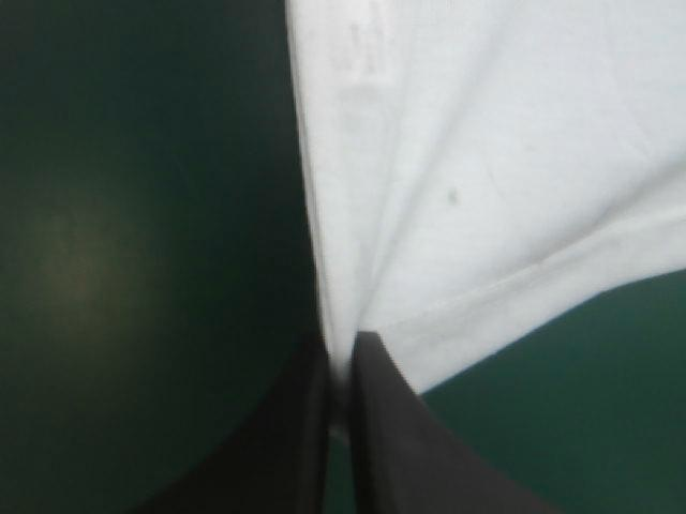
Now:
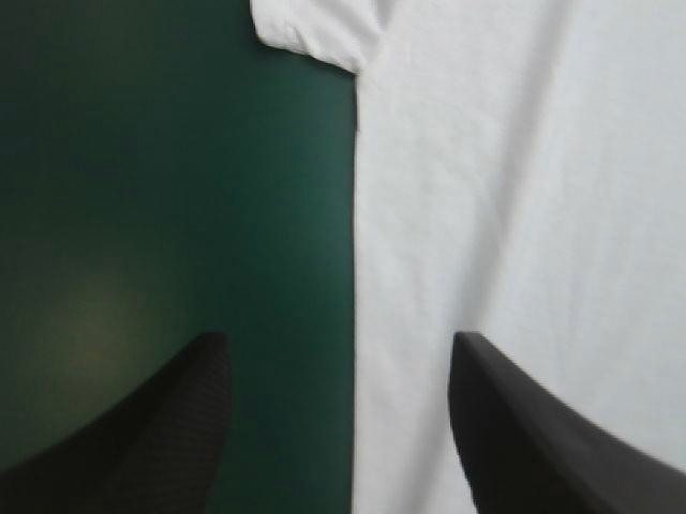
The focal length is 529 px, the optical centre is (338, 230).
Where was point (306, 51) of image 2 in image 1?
out of view
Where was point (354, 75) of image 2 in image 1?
out of view
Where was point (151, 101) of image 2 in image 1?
out of view
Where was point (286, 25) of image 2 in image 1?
out of view
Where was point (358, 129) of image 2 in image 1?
out of view
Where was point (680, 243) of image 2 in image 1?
out of view
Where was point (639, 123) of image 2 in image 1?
out of view
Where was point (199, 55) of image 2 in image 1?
out of view
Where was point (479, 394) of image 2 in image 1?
on the gripper
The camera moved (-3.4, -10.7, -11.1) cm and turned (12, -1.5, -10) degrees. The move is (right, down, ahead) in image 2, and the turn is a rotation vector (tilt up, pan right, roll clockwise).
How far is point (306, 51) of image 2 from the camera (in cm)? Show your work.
In image 1: out of view, so can't triangulate
Depth by eye ≈ 30.5 cm
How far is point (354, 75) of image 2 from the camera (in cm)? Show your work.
In image 1: out of view, so can't triangulate
Depth by eye ≈ 30.4 cm
